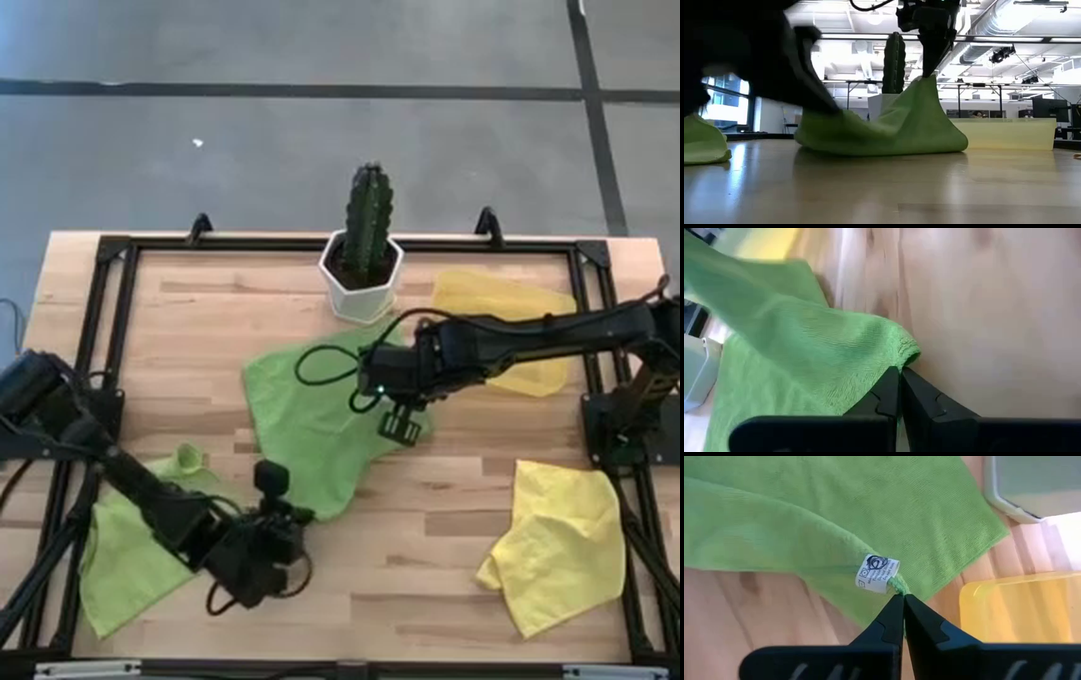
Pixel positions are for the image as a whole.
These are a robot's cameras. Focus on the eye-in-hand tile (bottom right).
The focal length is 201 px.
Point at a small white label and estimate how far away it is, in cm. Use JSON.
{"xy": [877, 572], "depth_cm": 12.6}
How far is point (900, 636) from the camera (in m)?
0.064
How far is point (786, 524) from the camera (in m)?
0.198
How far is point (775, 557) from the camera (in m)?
0.205
